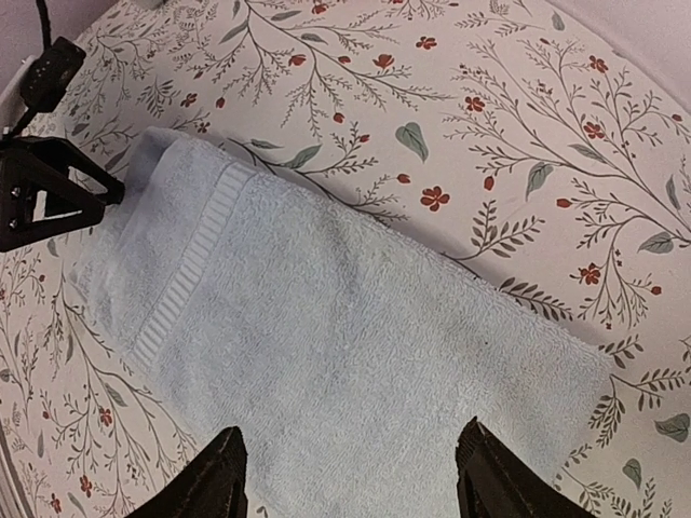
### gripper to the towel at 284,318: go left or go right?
Easy: left.

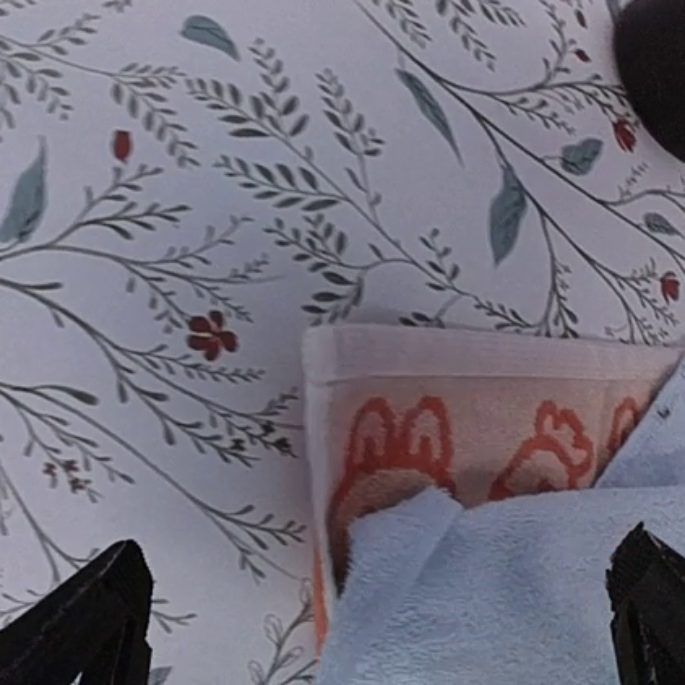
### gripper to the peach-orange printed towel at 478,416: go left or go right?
Easy: right.

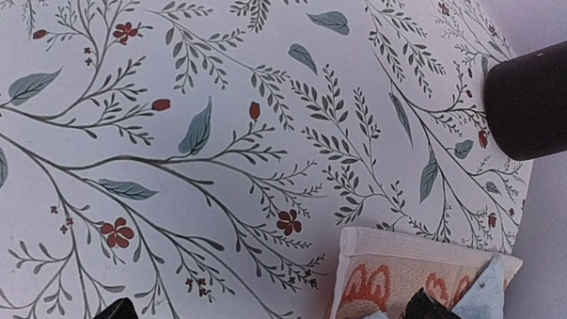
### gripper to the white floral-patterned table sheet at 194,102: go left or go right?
Easy: left.

